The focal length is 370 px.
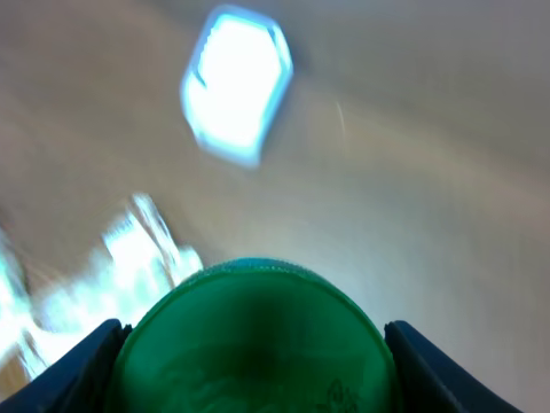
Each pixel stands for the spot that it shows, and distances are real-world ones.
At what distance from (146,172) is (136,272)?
11.6cm

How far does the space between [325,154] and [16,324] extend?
0.372 meters

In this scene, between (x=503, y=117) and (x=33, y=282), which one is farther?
(x=503, y=117)

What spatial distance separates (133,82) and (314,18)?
24.0 cm

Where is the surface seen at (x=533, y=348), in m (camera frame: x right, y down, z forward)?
(0.252, 0.138, 0.365)

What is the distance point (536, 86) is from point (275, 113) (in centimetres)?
28.0

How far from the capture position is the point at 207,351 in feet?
0.243

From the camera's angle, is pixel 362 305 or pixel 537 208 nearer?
pixel 362 305

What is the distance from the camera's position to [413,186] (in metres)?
0.421

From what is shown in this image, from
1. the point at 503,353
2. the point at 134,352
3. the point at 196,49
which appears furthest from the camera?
the point at 196,49

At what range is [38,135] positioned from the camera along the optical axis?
448 mm

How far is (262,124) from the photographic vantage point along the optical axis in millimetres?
442

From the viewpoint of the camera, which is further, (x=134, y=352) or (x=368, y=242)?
(x=368, y=242)

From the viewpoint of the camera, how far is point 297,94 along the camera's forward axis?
18.23 inches

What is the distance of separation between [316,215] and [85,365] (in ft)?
1.155

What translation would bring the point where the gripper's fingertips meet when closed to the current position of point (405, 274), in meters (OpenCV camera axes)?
(0.137, 0.037, 0.294)

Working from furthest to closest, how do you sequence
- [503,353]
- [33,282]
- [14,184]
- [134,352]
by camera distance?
[14,184] → [33,282] → [503,353] → [134,352]

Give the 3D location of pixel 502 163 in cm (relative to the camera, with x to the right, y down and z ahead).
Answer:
(26.2, -5.0, 43.0)

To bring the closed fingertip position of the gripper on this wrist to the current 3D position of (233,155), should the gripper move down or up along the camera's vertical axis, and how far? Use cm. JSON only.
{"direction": "up", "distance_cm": 9.4}

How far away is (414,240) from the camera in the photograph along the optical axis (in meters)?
0.401

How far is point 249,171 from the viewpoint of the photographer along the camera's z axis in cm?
42.9

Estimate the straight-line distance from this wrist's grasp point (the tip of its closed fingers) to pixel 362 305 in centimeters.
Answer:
30.6

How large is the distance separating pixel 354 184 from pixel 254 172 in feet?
0.375

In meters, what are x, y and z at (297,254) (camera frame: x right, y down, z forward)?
(0.024, 0.051, 0.398)

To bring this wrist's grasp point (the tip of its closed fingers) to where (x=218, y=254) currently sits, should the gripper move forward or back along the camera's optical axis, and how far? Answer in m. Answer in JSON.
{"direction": "forward", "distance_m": 0.303}

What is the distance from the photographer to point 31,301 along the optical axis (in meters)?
0.383

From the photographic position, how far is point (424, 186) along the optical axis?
421mm
